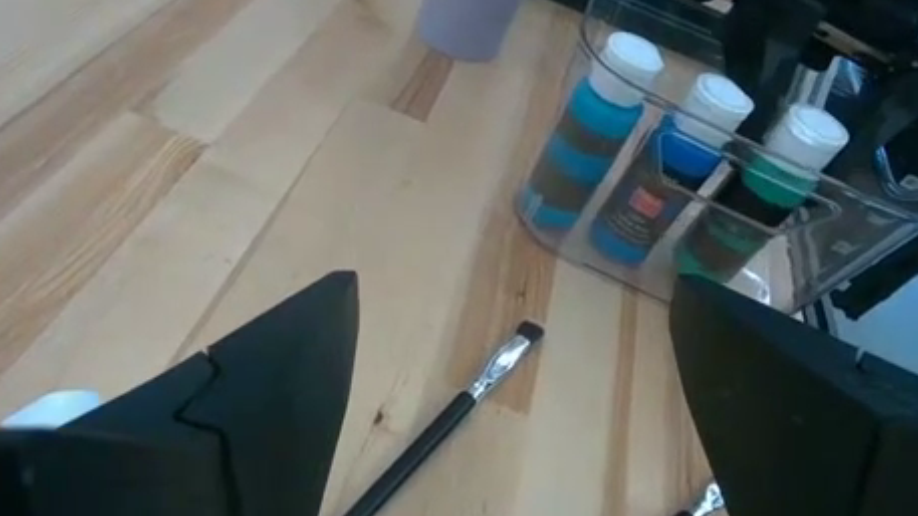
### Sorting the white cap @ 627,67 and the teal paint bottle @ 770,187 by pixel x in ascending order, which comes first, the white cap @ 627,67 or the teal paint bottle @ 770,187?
the white cap

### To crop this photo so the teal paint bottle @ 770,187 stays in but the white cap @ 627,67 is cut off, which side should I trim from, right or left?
left

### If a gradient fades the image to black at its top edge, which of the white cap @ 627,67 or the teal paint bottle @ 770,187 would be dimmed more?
the white cap

